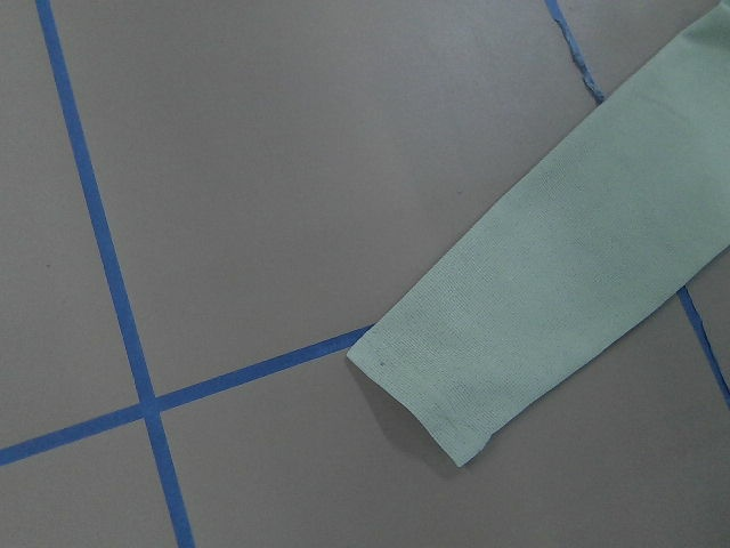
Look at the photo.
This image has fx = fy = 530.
Of the surface at [512, 201] and the surface at [22, 313], which lies nearer to the camera? -> Closer: the surface at [22, 313]
What is the Euclidean distance between the surface at [611, 343] and the surface at [307, 29], in centimetres? Roughly is fine. -> That's roughly 34 cm.
Estimate the distance from the camera to the surface at [307, 29]. In centimetres, please. Roughly is fine. -> About 42 cm from the camera.
So how far is the surface at [18, 338] from the surface at [518, 118], in centimetres? Roughly is fine. -> About 40 cm apart.
How far apart are the surface at [177, 448] and the surface at [22, 313] in real space, point to point, in centimetres? Roughly is fine. -> The distance is about 14 cm.
